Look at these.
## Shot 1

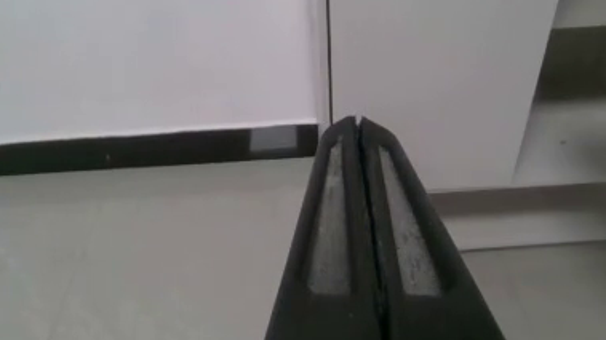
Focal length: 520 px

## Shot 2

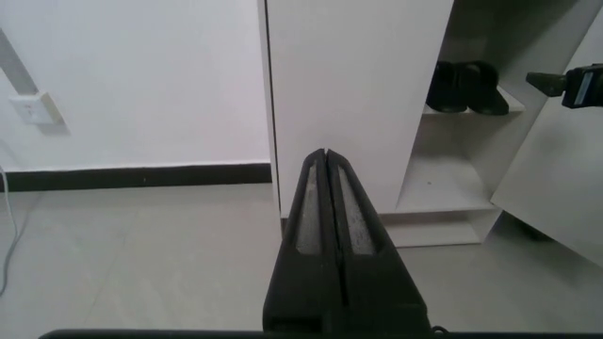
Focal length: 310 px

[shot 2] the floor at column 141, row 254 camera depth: 599 millimetres
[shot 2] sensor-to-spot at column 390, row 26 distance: 335 millimetres
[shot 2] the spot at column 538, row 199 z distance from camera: 472 millimetres
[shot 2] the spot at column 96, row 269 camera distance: 577 millimetres
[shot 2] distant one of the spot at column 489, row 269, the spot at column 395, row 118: The spot at column 489, row 269
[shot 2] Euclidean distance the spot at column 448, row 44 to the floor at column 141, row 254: 718 millimetres
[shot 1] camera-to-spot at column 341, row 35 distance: 450 millimetres
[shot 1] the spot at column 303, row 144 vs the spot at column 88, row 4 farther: The spot at column 303, row 144
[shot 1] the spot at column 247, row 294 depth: 627 millimetres
